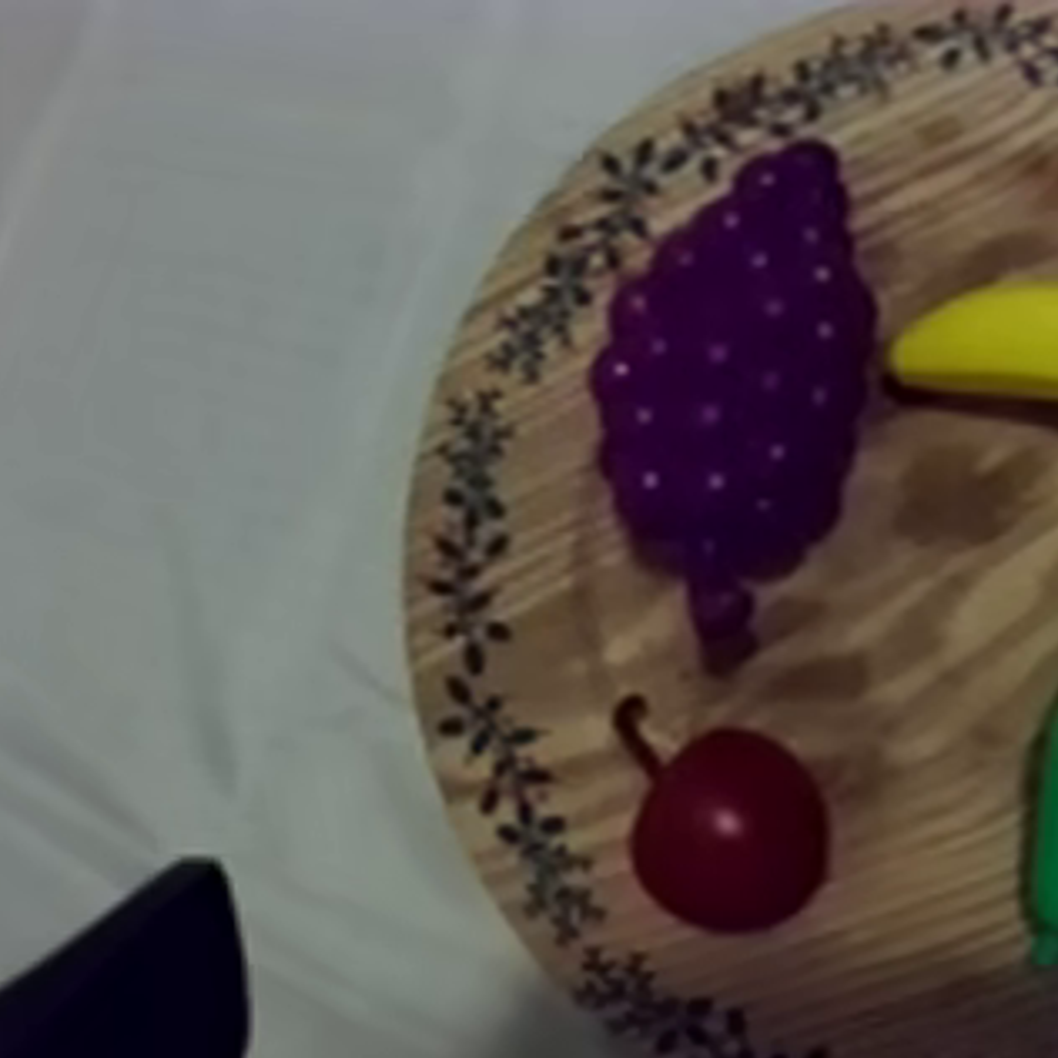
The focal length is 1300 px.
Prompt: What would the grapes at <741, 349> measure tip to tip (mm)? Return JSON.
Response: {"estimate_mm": 127}

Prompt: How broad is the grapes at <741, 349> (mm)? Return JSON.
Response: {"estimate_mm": 68}

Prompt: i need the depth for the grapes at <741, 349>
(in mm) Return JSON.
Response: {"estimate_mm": 308}

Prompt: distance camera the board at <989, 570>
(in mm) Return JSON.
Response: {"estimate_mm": 336}

